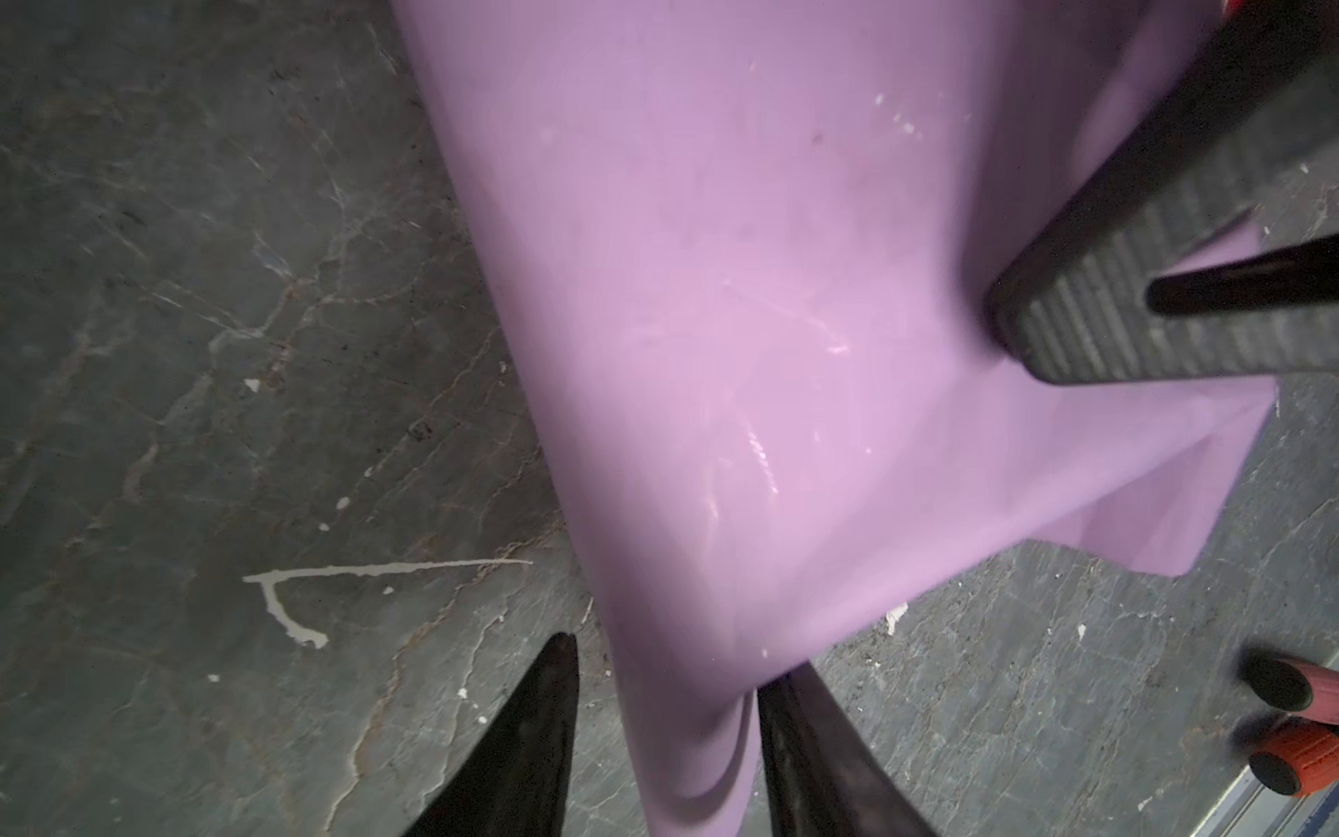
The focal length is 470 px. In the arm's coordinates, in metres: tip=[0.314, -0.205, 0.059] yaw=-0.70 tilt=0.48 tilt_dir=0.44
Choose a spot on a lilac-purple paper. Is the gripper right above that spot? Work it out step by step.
Lilac-purple paper: at (750, 184)
Spot straight below the gripper: (629, 570)
Gap right in the image: about 0.005 m
Gap up in the image: about 0.078 m
Image right, in the arm's axes = (cos(yaw), sin(yaw)) = (cos(-0.70), sin(-0.70)) = (0.765, -0.644)
Image up, in the arm's axes = (-sin(yaw), cos(yaw)) = (0.644, 0.765)
Move = gap right * image right + gap up * image up = 0.005 * (0.765, -0.644) + 0.078 * (0.644, 0.765) = (0.054, 0.056) m
Goal = tip + move = (0.314, -0.205) + (0.054, 0.056) = (0.368, -0.149) m
Length of the move = sqrt(0.054^2 + 0.056^2) = 0.078 m
Lined up (within 0.02 m)? 0.078 >= 0.02, so no
